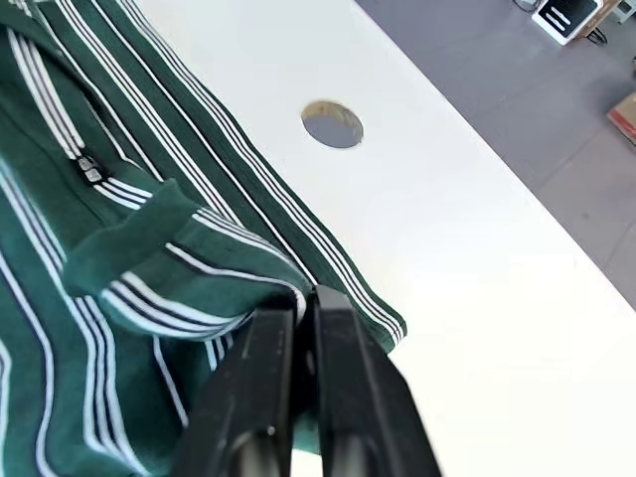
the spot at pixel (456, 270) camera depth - 239 mm
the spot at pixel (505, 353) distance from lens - 223 mm
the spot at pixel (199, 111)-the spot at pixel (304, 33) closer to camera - the spot at pixel (199, 111)
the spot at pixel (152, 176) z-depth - 175 mm
